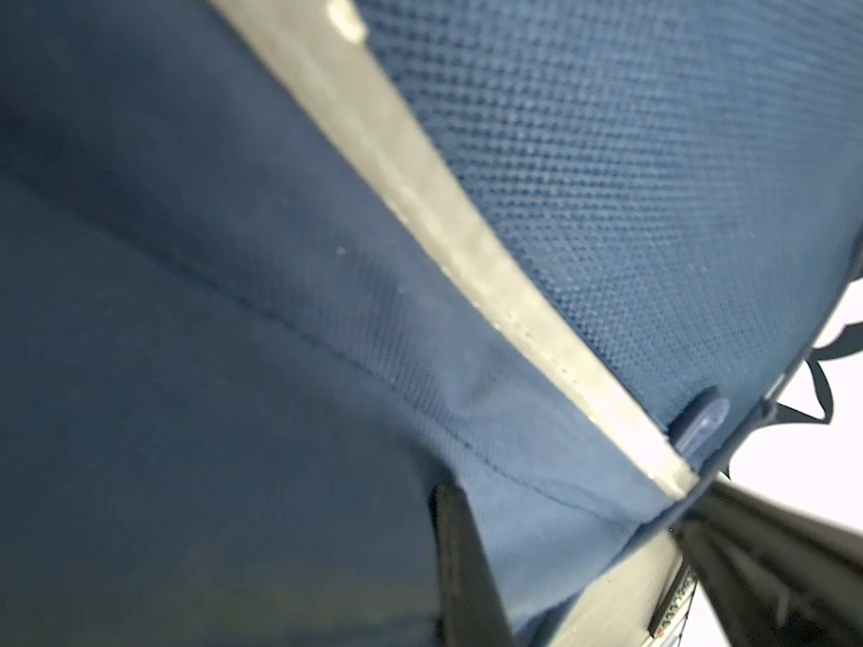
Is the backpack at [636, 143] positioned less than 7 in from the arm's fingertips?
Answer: Yes.
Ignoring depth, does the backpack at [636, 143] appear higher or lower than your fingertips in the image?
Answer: Higher.
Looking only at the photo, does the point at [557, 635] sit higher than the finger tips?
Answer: No.
